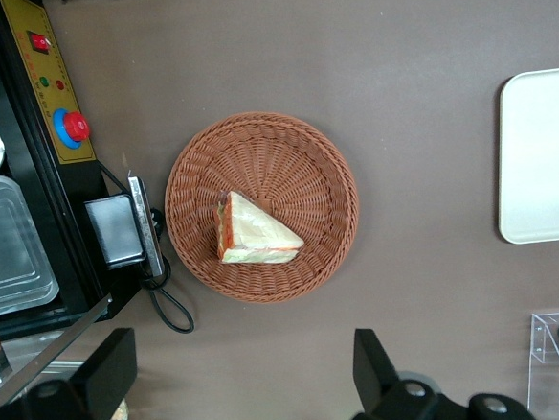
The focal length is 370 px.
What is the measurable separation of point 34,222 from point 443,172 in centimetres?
60.4

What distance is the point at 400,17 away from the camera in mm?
549

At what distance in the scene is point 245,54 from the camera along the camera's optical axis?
0.56 m

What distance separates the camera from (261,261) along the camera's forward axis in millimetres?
556

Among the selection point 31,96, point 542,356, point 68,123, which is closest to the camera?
point 31,96

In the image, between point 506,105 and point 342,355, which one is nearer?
point 506,105

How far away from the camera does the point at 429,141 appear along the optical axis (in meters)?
0.58

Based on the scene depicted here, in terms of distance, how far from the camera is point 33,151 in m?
0.47

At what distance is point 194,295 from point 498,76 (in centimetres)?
59.9

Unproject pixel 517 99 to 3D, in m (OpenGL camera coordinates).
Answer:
(0.359, 0.167, -0.563)

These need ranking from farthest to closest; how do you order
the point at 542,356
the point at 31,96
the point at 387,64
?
the point at 542,356 > the point at 387,64 > the point at 31,96

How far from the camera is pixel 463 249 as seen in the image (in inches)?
24.30

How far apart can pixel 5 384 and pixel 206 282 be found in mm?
287

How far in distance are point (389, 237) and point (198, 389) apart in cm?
44.9

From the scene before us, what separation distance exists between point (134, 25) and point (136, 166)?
21.3 cm

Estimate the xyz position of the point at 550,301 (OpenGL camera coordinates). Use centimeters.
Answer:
(46.2, -15.6, -63.1)

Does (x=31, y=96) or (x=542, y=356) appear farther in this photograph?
(x=542, y=356)

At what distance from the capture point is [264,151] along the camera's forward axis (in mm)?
576

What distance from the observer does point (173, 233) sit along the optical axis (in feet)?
1.87

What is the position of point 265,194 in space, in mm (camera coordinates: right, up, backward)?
(-22, 25, -586)

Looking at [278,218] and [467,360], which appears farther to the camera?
[467,360]

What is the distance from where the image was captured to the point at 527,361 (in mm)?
655

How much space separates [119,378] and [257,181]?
46.4cm
